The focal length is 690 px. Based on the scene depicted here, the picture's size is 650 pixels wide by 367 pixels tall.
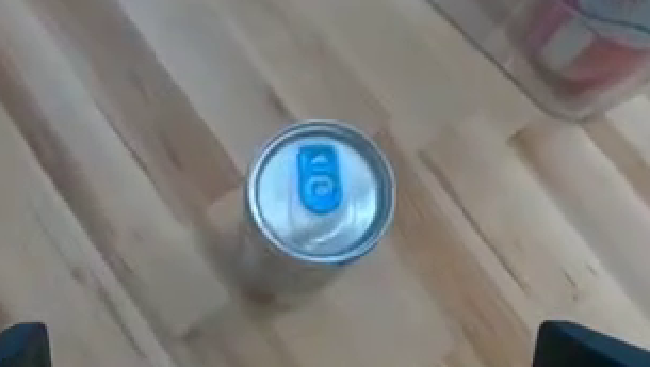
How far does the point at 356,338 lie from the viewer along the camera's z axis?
365mm

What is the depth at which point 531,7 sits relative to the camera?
1.427 ft

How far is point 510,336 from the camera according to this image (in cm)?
37.8

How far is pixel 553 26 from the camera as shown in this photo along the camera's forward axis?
1.271ft

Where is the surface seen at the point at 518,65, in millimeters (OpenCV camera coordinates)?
(110, -68, 423)

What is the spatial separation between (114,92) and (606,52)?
9.98 inches

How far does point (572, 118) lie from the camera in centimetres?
42.1

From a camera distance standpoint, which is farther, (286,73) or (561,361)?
(286,73)

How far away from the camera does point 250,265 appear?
14.38 inches

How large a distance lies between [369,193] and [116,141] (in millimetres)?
183

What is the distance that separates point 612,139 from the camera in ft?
1.383

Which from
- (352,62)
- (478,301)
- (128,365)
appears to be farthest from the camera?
(352,62)

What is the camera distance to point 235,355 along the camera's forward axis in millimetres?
352

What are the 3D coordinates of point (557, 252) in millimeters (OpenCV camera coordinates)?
(126, 39, 396)

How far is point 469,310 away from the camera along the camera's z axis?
37.9 centimetres

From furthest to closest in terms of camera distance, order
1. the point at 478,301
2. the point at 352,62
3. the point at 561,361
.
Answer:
the point at 352,62
the point at 478,301
the point at 561,361

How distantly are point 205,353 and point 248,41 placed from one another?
178 millimetres

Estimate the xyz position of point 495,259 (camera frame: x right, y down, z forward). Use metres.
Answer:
(0.091, 0.042, 0.389)

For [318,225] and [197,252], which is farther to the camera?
[197,252]

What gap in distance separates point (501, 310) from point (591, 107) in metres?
0.123

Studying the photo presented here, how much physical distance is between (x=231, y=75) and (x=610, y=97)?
20.3cm

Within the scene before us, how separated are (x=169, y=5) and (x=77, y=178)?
0.116 m

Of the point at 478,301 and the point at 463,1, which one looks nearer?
the point at 478,301
